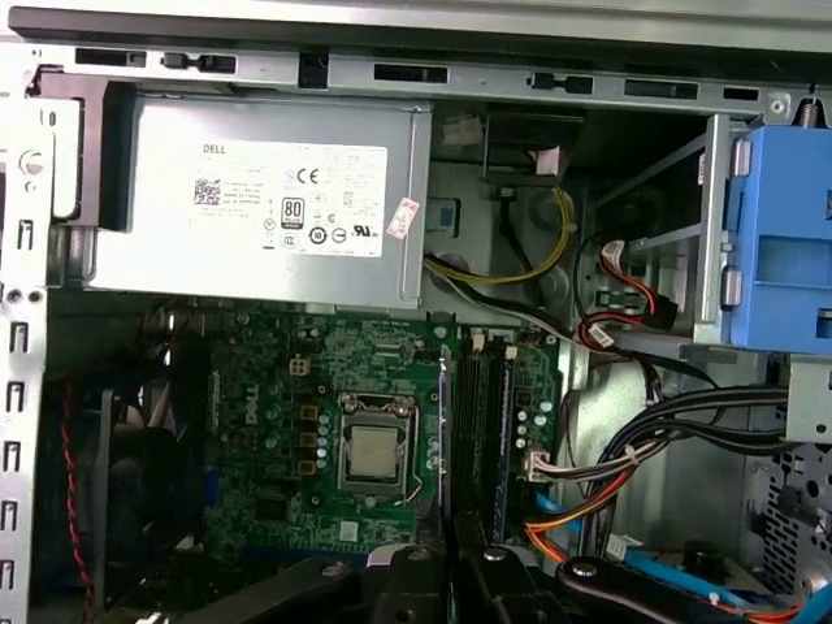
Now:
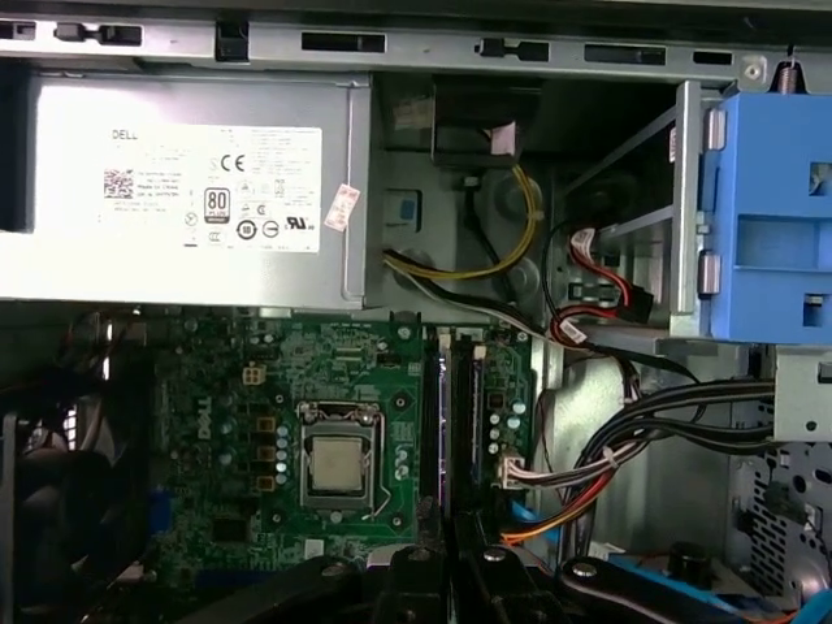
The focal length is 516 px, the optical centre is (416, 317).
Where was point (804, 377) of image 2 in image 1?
[815, 384]
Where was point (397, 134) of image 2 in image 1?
[444, 148]
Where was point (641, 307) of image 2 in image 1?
[666, 315]
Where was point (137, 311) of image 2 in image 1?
[195, 304]
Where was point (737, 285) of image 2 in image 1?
[757, 298]
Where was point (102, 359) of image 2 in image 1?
[166, 346]
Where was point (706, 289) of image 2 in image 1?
[728, 301]
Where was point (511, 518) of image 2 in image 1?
[535, 508]
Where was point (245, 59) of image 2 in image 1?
[323, 86]
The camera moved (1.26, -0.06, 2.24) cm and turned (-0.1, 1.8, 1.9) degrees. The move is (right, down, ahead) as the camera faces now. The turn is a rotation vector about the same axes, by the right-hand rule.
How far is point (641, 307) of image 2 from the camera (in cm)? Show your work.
In image 1: (666, 315)
Lens distortion: small
Corrected for the turn = (666, 315) rotated by (0.1, -1.8, -1.9) degrees = (646, 306)
Disparity in x = 646 − 641 = 5 px, too small to triangulate
Estimated depth ≈ 24.3 cm
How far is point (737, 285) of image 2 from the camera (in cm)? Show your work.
In image 1: (757, 298)
Lens distortion: small
Corrected for the turn = (757, 298) rotated by (0.1, -1.8, -1.9) degrees = (733, 287)
Disparity in x = 733 − 737 = -4 px, too small to triangulate
Estimated depth ≈ 16.5 cm
